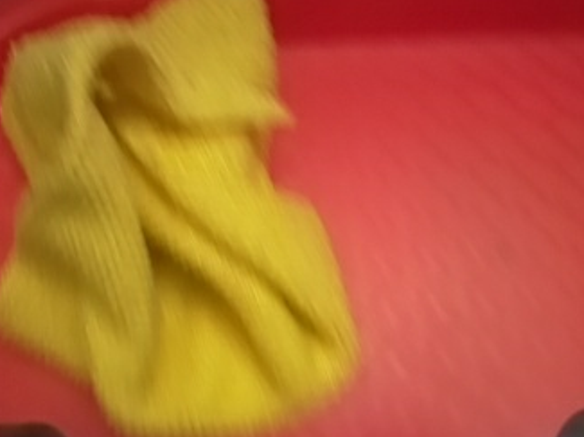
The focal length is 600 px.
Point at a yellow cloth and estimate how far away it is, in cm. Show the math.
Pixel: (198, 322)
Edges: (6, 265), (275, 190)
Apparent size = sqrt((275 - 6)**2 + (265 - 190)**2) = 279 px
True size ~ 5.4 cm
Depth = focal length * true size / apparent size = 600 * 5.4 / 279 = 11.6 cm
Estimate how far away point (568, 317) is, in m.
0.14
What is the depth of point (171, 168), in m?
0.11
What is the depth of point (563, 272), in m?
0.14
